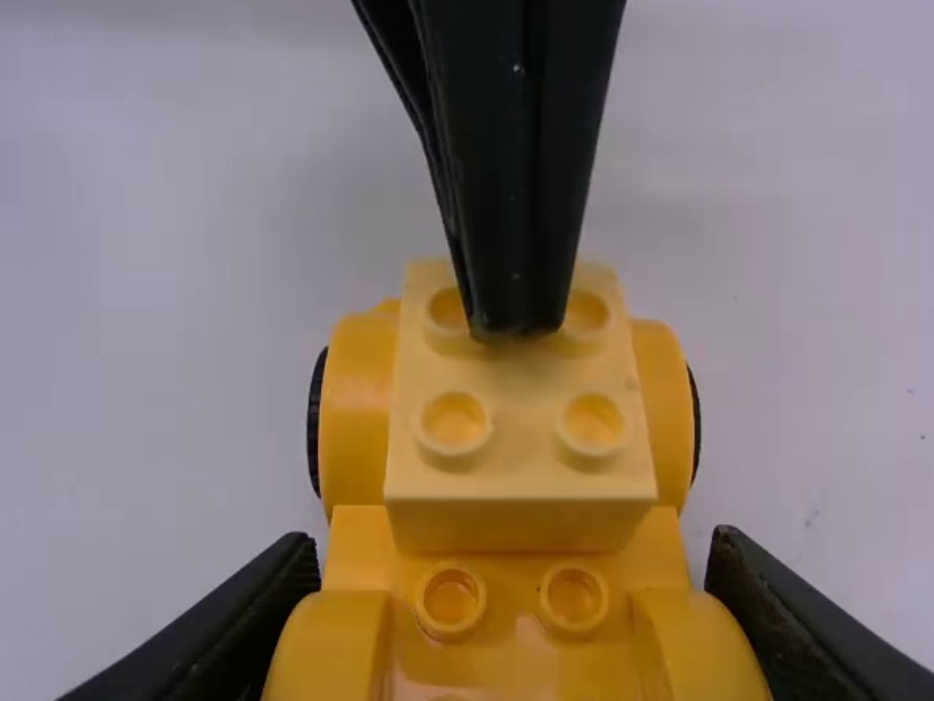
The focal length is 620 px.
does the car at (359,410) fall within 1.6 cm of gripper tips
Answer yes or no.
no
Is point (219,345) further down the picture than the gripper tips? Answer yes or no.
no
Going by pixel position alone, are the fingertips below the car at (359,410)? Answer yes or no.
yes
